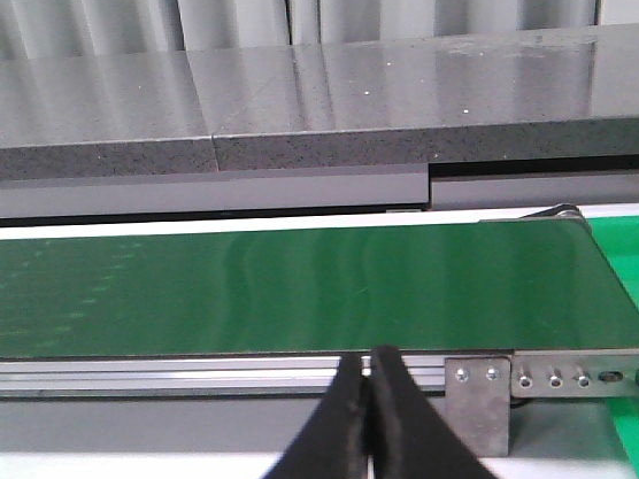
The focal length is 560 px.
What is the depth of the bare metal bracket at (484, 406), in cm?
29.3
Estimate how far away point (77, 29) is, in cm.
119.1
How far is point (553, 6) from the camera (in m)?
1.093
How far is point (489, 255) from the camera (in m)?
0.381
